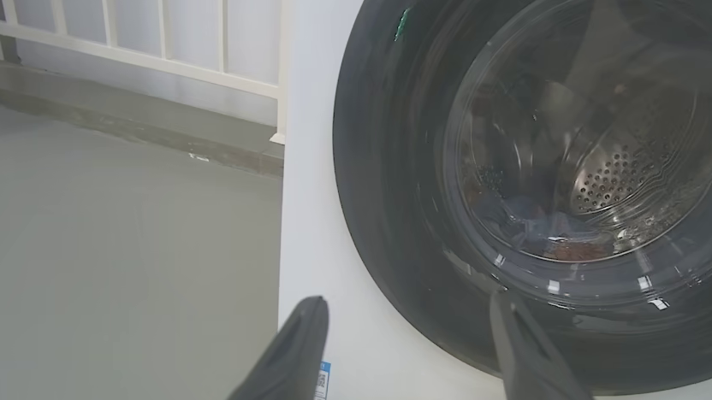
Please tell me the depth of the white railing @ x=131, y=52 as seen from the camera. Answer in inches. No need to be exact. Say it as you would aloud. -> forty-seven inches
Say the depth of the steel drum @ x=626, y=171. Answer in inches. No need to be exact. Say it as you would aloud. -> fourteen inches
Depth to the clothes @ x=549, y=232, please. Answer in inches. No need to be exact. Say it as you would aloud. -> sixteen inches
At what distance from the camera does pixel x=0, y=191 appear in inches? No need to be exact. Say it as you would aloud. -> forty inches
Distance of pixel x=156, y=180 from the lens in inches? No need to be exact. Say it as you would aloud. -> forty-five inches
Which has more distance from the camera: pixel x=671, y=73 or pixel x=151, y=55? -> pixel x=151, y=55
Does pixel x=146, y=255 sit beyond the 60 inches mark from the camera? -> nope
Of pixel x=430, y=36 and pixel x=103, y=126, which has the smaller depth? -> pixel x=430, y=36
